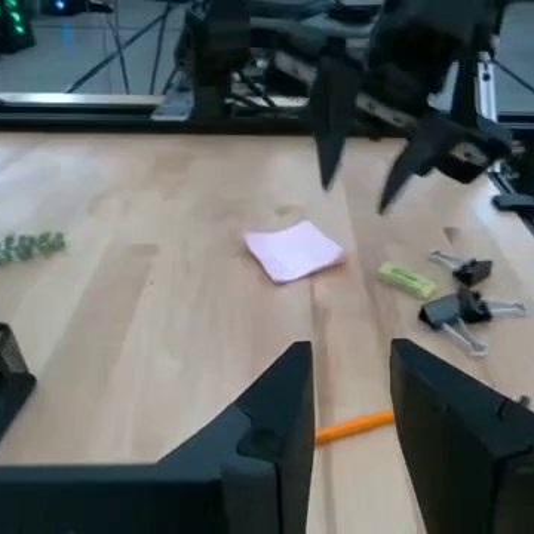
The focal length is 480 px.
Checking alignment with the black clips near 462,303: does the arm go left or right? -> Looks like right.
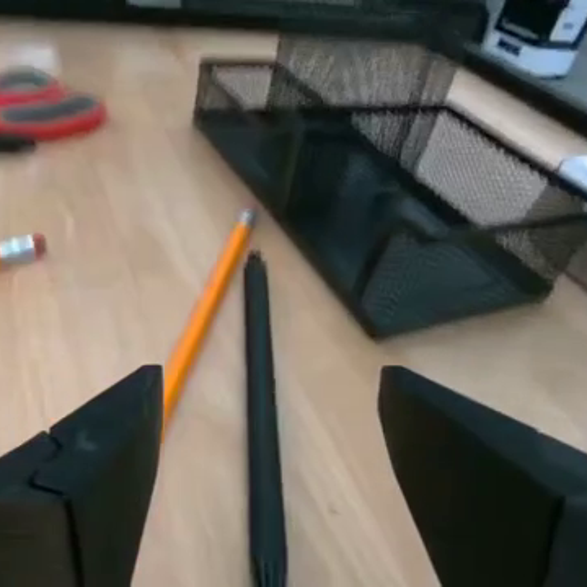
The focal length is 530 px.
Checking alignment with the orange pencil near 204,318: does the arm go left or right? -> Looks like left.
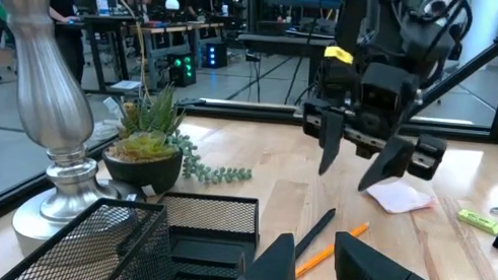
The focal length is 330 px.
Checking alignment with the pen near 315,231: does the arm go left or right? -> Looks like right.
